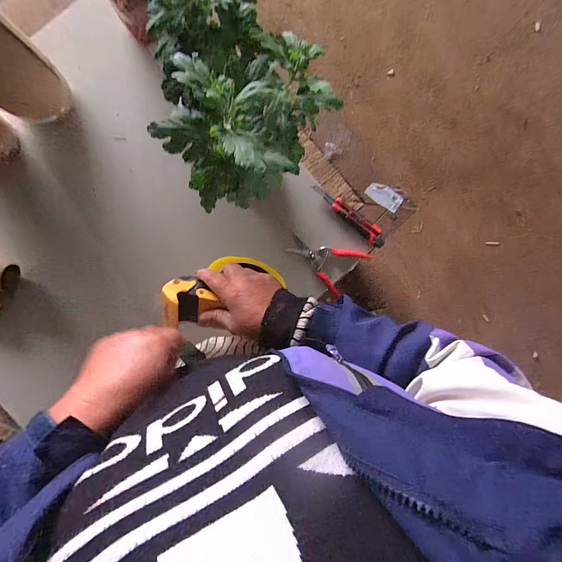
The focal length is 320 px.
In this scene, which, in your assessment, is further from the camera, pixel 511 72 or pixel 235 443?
pixel 511 72

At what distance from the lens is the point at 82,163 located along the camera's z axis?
2.252ft

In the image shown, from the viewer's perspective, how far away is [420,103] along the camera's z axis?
4.607 ft

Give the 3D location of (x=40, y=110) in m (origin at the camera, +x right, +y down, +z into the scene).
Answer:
(-0.479, -0.340, 0.639)

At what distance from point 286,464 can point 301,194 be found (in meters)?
0.574

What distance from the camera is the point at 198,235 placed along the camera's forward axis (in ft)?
2.334

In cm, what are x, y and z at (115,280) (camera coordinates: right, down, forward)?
(-36.8, -0.2, 71.5)

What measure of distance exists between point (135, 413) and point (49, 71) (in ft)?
2.200

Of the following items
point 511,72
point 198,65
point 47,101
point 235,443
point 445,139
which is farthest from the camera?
point 511,72

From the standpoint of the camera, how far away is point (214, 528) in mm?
170

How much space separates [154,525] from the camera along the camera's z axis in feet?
0.580

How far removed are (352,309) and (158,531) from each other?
0.282 m

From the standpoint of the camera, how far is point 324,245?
68.1cm

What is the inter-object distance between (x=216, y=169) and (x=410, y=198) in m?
1.299

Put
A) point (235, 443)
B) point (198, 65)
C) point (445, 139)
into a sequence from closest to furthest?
point (235, 443) < point (198, 65) < point (445, 139)

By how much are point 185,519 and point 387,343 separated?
25.7 cm

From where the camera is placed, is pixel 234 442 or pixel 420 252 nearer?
pixel 234 442

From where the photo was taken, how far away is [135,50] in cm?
65.9

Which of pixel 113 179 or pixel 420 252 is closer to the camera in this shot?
pixel 113 179

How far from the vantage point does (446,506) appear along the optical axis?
0.141 meters

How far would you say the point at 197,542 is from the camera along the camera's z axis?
6.48 inches

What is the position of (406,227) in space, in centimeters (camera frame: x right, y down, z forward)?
(59.4, -25.4, 149.2)

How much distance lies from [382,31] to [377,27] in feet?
0.098
